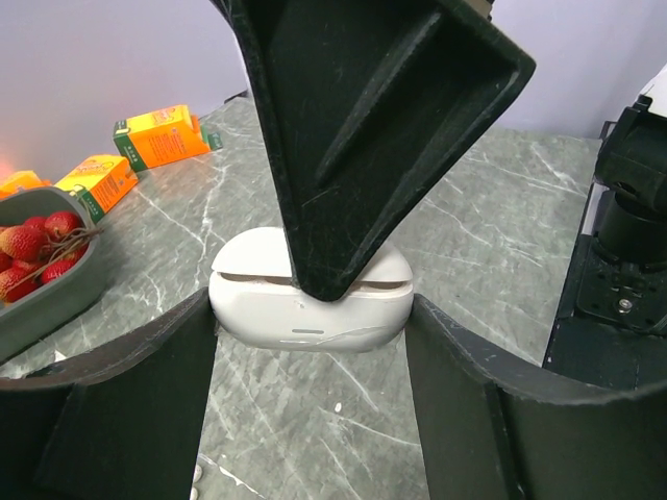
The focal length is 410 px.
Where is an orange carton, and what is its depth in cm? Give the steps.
Position in the image: (153, 140)
Edge pixels: (117, 149), (200, 126)
Size in pixels = √((200 − 117)² + (149 − 126)²) = 86 px
Physical size ≈ 13.7 cm
Depth = focal length × physical size ÷ size in pixels = 410 × 13.7 ÷ 86 = 65.3 cm
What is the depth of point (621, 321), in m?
0.34
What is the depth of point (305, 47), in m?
0.09
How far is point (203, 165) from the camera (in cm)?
67.9
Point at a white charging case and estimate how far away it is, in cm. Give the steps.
Position in the image: (265, 311)
Edge pixels: (211, 279), (411, 307)
Size in pixels = √((411 − 211)² + (307 − 279)²) = 202 px
Physical size ≈ 6.4 cm
Depth = focal length × physical size ÷ size in pixels = 410 × 6.4 ÷ 202 = 13.0 cm
